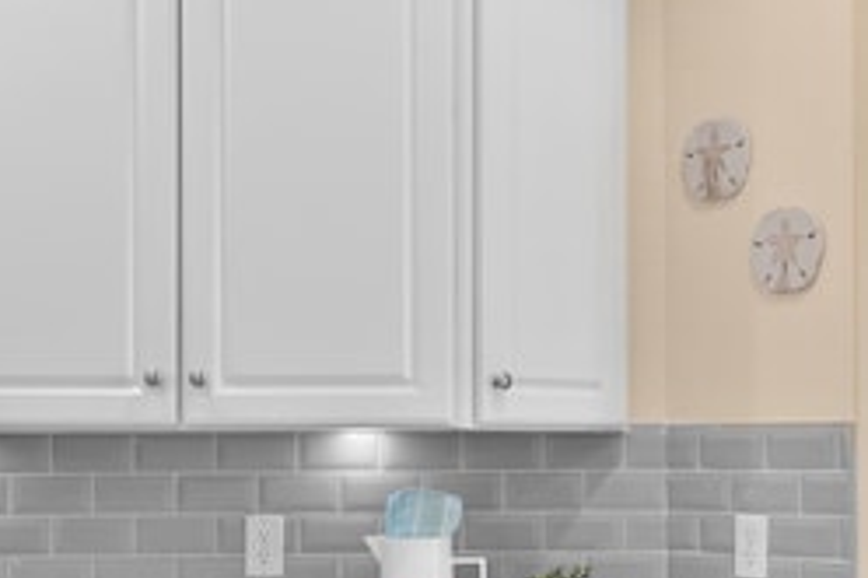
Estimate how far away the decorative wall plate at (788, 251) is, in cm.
277.4
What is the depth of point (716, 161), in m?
2.861
